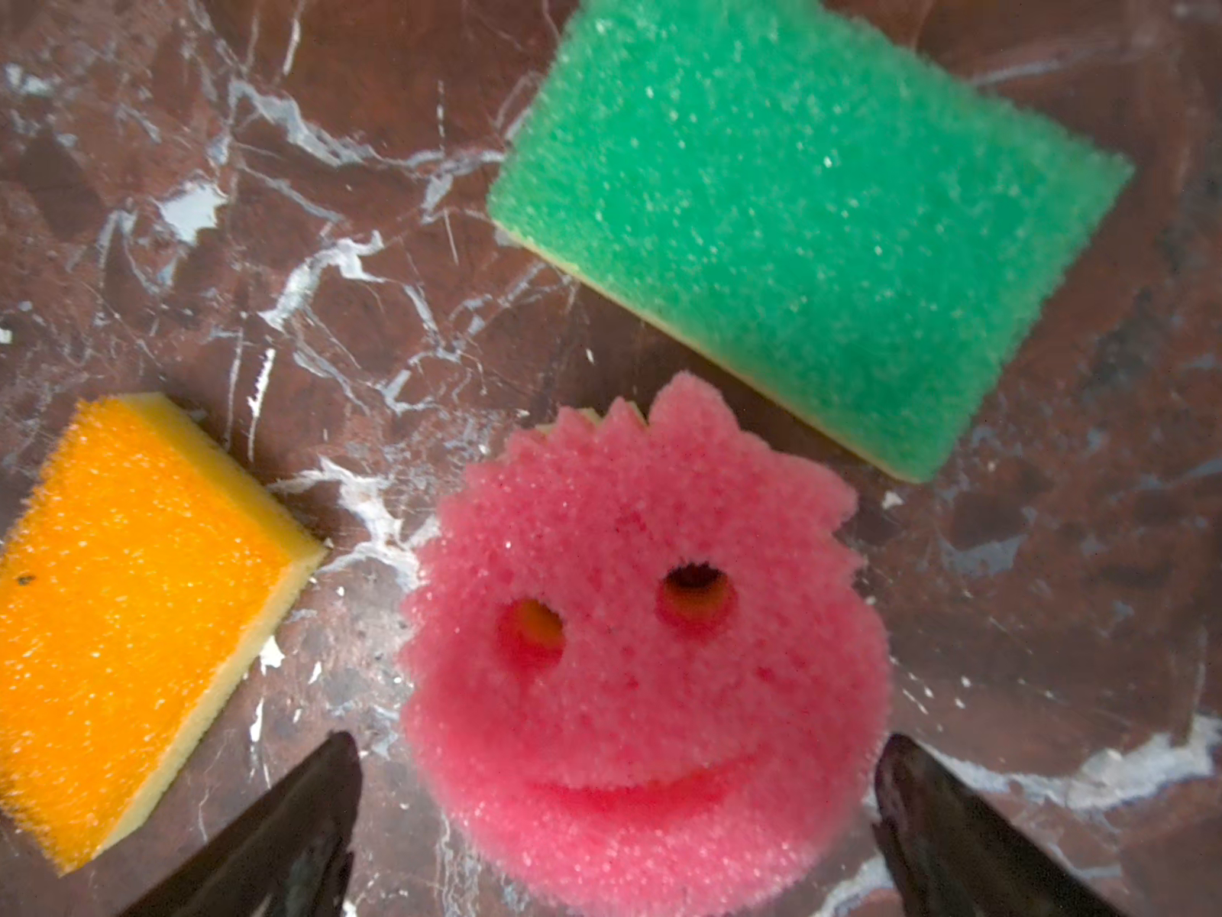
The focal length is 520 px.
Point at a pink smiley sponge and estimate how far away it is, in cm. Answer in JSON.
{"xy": [643, 635], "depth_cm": 10.2}
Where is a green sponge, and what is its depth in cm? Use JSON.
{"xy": [801, 215], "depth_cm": 10.9}
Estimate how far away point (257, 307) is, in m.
0.15
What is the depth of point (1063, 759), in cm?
12.9
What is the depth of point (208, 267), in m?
0.15
